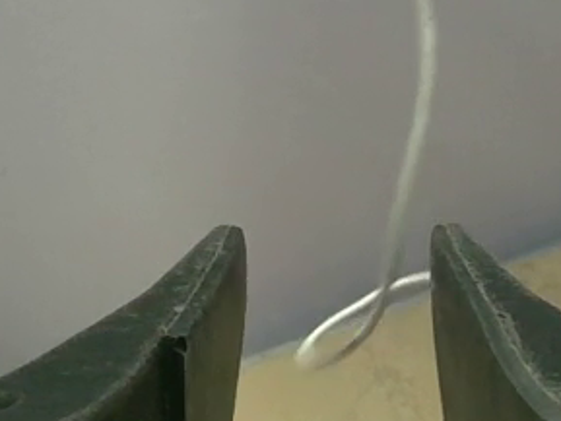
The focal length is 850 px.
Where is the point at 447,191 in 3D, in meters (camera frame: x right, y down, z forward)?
(0.149, -0.018, 0.742)

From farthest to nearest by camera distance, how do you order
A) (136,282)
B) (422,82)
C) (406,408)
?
(136,282), (422,82), (406,408)

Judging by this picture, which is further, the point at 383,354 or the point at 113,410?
the point at 383,354

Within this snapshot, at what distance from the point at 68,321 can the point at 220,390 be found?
0.665m

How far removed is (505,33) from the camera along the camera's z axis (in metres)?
0.674

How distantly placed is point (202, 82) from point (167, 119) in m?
0.041

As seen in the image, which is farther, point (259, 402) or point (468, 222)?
point (468, 222)

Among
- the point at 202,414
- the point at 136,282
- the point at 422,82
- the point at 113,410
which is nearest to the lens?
the point at 113,410

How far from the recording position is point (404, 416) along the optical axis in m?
0.636

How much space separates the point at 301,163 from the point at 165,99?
12.5 centimetres

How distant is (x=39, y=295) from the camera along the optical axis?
28.90 inches

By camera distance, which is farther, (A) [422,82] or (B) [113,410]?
(A) [422,82]

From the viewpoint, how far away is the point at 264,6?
0.634 meters

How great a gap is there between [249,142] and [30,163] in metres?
0.171

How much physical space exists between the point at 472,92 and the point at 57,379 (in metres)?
0.650

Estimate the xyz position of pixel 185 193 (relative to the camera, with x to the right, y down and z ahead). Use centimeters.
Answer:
(-7.7, -1.5, 70.5)

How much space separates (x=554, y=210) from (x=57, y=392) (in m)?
0.744

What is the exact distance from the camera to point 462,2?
65.5 cm

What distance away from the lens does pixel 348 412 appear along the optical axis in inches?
25.89

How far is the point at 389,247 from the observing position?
761 mm

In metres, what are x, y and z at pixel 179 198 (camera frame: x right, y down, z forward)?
(-0.082, -0.011, 0.706)

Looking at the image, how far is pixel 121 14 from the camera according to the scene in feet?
2.039

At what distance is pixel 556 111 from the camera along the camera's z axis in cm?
71.9
